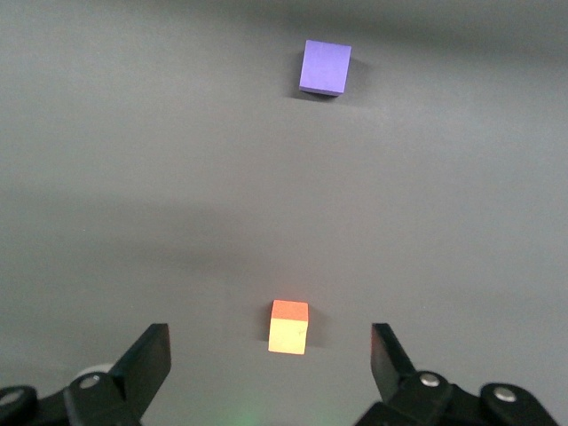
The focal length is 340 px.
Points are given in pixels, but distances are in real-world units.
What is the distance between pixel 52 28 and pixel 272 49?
13.21 inches

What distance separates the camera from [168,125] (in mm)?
544

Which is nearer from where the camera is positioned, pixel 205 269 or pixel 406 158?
pixel 406 158

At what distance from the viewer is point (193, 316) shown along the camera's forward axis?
62.4 cm

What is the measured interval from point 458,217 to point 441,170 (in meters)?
0.085

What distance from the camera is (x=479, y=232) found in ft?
1.861

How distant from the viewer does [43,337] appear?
0.645 metres

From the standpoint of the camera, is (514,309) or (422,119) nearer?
(422,119)

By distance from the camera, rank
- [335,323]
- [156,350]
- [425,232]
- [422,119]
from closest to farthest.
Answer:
[156,350]
[422,119]
[425,232]
[335,323]

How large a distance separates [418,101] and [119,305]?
0.619 m

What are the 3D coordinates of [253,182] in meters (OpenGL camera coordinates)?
(-0.054, 0.052, -0.561)

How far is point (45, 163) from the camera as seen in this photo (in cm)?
56.6

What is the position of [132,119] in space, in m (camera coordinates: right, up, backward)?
(-0.245, 0.151, -0.544)

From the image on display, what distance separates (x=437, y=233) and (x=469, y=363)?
0.263 m

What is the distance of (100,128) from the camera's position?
21.60 inches

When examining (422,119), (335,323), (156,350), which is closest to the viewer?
(156,350)

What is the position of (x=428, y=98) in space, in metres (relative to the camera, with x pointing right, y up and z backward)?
(0.216, 0.177, -0.520)

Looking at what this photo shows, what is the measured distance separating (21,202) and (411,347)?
732 mm

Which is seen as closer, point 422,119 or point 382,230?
point 422,119

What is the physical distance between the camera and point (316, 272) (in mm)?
595

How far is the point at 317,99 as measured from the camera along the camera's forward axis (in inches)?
20.73

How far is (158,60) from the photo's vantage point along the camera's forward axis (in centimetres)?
52.1

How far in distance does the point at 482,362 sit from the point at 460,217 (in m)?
0.284
